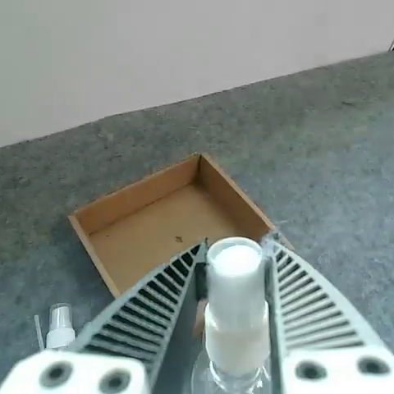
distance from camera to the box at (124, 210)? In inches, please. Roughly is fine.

roughly 15 inches

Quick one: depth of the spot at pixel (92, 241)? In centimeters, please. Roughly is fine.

roughly 38 centimeters

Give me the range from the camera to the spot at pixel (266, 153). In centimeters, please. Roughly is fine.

roughly 46 centimeters

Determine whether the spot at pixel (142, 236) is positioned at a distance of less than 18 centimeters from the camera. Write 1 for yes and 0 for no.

0

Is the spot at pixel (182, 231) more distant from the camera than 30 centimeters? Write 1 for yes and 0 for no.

1

